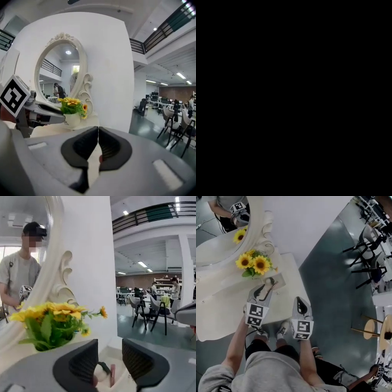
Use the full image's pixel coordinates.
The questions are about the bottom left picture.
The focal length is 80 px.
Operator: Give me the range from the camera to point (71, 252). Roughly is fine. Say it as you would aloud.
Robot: Twenty-seven centimetres.
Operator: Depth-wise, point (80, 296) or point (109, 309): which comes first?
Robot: Point (80, 296).
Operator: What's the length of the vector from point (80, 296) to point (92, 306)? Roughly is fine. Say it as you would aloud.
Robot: Nine centimetres.
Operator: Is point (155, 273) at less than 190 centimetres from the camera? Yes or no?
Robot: No.
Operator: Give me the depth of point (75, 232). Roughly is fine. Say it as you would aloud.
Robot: Thirty centimetres.
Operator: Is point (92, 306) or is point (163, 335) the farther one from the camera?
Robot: Point (163, 335).
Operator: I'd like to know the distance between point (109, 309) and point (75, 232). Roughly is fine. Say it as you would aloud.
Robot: Forty-seven centimetres.
